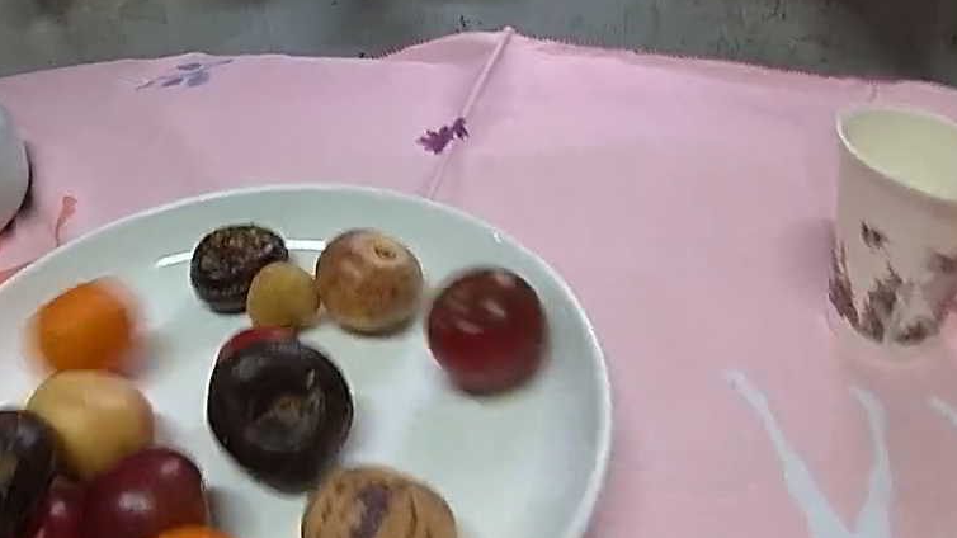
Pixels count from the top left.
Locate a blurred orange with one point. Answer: [83, 325]
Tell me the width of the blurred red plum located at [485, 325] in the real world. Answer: 4.0 centimeters
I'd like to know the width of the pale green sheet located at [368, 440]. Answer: Not in this picture
